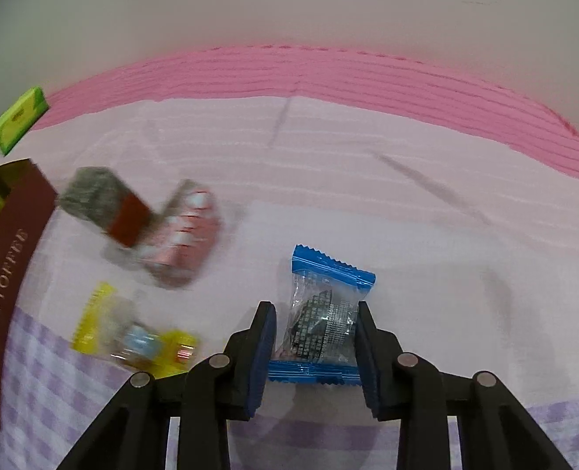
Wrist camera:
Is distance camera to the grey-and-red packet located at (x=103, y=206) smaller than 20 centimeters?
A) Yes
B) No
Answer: A
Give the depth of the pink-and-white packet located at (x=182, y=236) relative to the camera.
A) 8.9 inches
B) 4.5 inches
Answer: B
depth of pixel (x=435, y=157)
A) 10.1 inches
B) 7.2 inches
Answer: B
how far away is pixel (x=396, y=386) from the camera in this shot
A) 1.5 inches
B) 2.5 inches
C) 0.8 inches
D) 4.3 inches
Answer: B
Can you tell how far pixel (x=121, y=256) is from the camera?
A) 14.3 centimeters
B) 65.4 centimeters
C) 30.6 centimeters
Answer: A
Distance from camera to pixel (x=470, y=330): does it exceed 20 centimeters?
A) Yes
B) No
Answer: B
